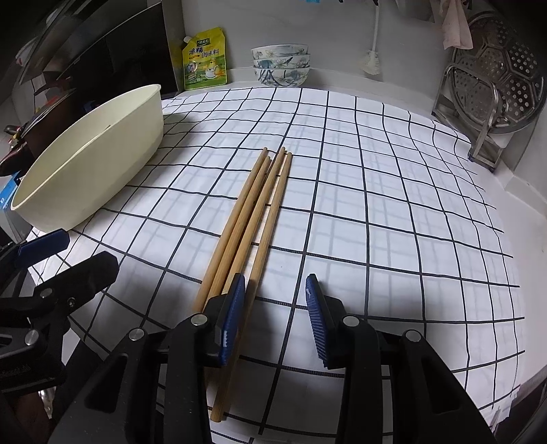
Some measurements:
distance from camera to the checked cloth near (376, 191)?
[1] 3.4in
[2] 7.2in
2
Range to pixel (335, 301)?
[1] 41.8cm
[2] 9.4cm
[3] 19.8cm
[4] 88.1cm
2
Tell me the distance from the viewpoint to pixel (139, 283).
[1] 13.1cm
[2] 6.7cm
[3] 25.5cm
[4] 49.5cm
1
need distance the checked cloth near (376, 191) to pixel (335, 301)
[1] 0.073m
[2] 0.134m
2
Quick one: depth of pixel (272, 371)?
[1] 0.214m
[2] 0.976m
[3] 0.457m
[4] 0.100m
4
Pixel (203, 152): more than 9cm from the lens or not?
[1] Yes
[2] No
1
